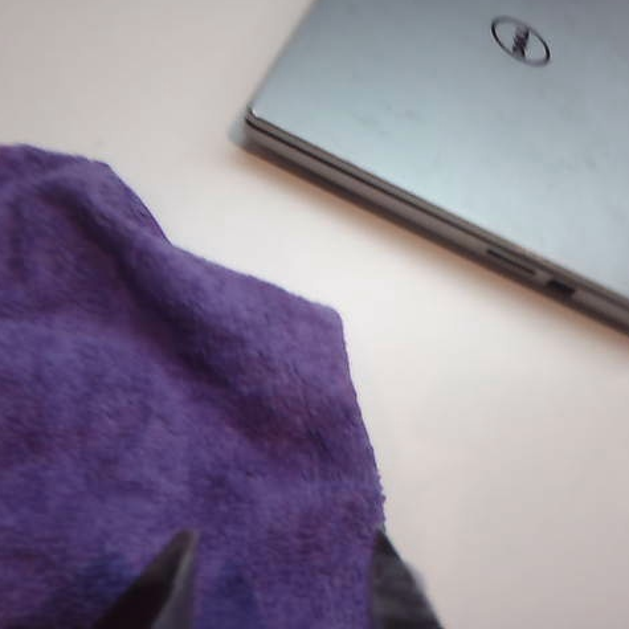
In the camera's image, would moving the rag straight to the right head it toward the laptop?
Yes.
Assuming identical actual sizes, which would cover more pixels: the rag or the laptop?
The rag.
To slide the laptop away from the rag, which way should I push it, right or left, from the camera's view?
Right.
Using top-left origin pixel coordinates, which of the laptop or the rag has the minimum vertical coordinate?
The laptop.
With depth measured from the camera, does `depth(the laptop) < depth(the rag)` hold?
No.
